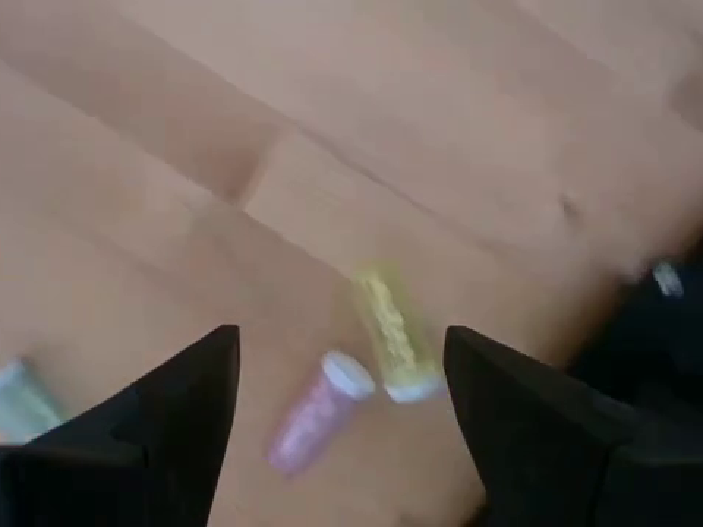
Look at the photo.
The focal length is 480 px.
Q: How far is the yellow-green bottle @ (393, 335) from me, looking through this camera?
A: 241 mm
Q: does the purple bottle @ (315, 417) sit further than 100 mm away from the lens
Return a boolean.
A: true
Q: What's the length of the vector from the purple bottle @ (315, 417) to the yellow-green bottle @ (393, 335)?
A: 59 mm
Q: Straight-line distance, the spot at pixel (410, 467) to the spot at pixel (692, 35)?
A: 243 mm
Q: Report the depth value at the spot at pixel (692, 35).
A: 223 mm
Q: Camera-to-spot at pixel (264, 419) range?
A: 247 mm
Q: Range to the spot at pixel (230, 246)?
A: 227 mm
